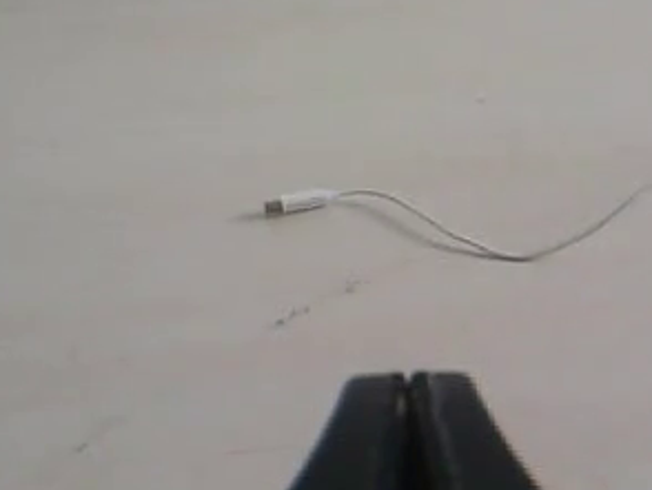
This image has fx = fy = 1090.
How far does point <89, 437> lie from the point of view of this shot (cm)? ~35.6 cm
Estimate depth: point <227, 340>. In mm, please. ~381 mm
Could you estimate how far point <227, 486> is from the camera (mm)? ~336 mm
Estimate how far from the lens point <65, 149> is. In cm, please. ~48.1 cm
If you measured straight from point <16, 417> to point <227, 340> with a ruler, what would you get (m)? ~0.071 m
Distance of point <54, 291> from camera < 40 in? yes
